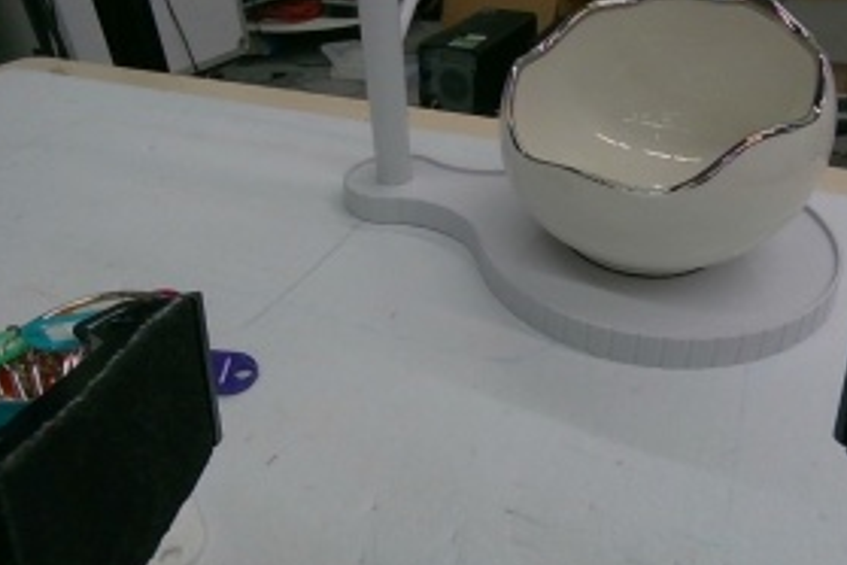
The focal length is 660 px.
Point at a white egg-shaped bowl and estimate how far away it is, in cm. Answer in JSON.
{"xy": [666, 107], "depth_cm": 31.6}
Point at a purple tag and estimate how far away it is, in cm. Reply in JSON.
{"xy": [235, 366], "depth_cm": 26.6}
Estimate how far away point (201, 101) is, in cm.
52.0
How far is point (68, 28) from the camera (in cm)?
174.8
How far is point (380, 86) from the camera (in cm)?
33.8
